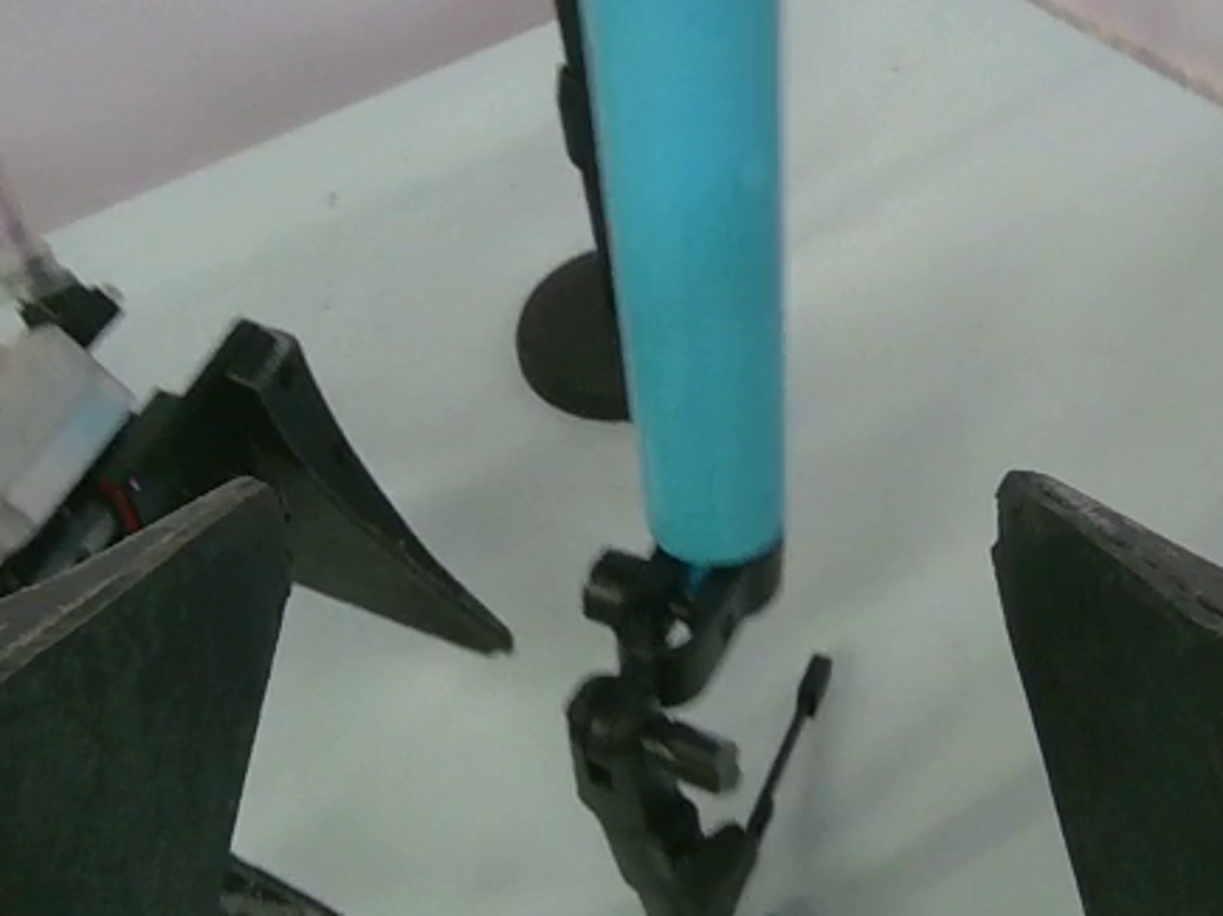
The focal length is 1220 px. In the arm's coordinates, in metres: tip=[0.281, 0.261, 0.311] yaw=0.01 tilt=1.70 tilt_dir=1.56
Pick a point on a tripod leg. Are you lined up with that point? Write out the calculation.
Tripod leg: pixel (821, 663)
Spot straight below the gripper: below the image
Error right in the image: about 0.035 m
Error up in the image: about 0.153 m
Image right, in the arm's axes = (cos(yaw), sin(yaw)) = (cos(0.01), sin(0.01)) = (1.000, 0.010)
Image up, in the arm's axes = (-sin(yaw), cos(yaw)) = (-0.010, 1.000)
Move = error right * image right + error up * image up = 0.035 * (1.000, 0.010) + 0.153 * (-0.010, 1.000) = (0.033, 0.153) m
Goal = tip + move = (0.281, 0.261) + (0.033, 0.153) = (0.314, 0.414) m
Length of the move = sqrt(0.033^2 + 0.153^2) = 0.157 m
Lined up (within 0.02 m)? 0.157 >= 0.02, so no
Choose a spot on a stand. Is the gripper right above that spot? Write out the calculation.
Stand: pixel (570, 362)
Spot straight below the gripper: below the image
Error right in the image: about -0.064 m
Error up in the image: about 0.314 m
Image right, in the arm's axes = (cos(yaw), sin(yaw)) = (cos(0.01), sin(0.01)) = (1.000, 0.010)
Image up, in the arm's axes = (-sin(yaw), cos(yaw)) = (-0.010, 1.000)
Move = error right * image right + error up * image up = -0.064 * (1.000, 0.010) + 0.314 * (-0.010, 1.000) = (-0.067, 0.313) m
Goal = tip + move = (0.281, 0.261) + (-0.067, 0.313) = (0.214, 0.574) m
Length of the move = sqrt((-0.067)^2 + 0.313^2) = 0.320 m
Lined up (within 0.02 m)? 0.320 >= 0.02, so no
